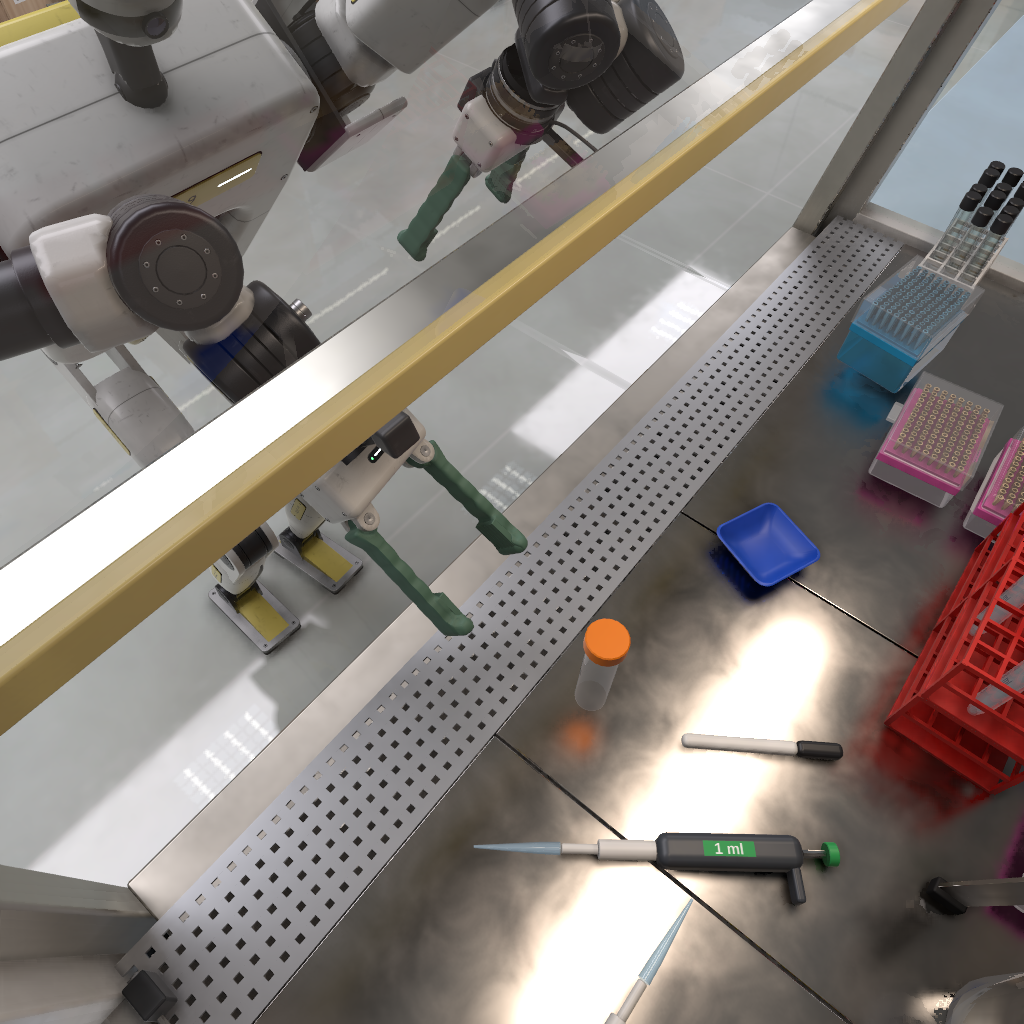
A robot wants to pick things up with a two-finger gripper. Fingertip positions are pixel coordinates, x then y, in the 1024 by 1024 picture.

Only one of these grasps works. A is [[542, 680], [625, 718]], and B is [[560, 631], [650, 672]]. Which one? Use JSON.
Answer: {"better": "B", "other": "misses"}

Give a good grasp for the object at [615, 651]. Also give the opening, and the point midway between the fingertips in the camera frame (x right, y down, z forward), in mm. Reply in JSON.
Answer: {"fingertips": [[569, 644], [636, 667]], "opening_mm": 56, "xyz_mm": [73, 116, 606]}

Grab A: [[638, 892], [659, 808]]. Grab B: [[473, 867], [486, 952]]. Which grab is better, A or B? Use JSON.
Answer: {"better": "A", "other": "misses"}

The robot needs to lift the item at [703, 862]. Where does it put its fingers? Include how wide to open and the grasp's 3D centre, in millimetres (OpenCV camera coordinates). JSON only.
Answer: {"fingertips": [[636, 878], [639, 827]], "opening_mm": 38, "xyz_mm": [100, 270, 597]}

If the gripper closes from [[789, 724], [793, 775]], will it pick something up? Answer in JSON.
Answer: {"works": true}

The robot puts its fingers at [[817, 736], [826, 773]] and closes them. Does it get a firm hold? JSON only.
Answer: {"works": false, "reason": "off_balance"}

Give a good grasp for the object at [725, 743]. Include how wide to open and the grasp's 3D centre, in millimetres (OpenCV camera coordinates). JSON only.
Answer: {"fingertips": [[757, 731], [761, 768]], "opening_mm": 32, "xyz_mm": [214, 206, 651]}

